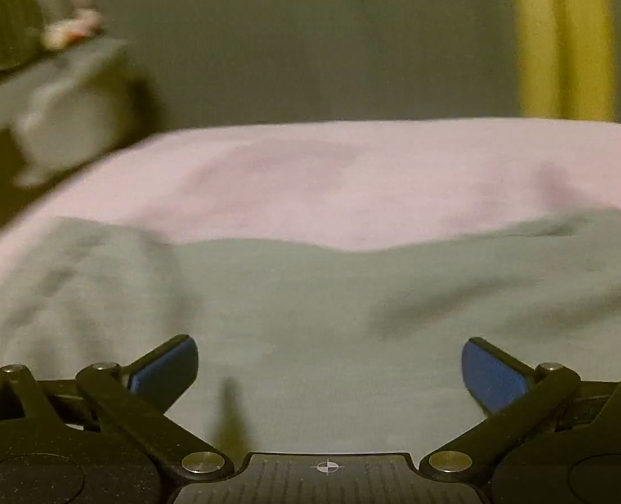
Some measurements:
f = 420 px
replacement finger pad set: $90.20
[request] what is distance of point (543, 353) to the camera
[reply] 0.148 m
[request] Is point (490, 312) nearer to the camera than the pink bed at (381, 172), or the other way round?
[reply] point (490, 312)
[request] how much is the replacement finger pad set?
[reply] The replacement finger pad set costs $90.20.
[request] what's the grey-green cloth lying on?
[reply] a pink fabric surface
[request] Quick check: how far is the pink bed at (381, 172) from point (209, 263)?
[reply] 0.142 m
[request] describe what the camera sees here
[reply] A two-finger gripper with blue pads is pointed at a grey-green cloth lying on a pink fabric surface, with a blurry grey background and a yellow vertical strip at the upper right.
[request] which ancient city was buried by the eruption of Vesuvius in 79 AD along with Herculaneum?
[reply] Pompeii was buried along with Herculaneum.
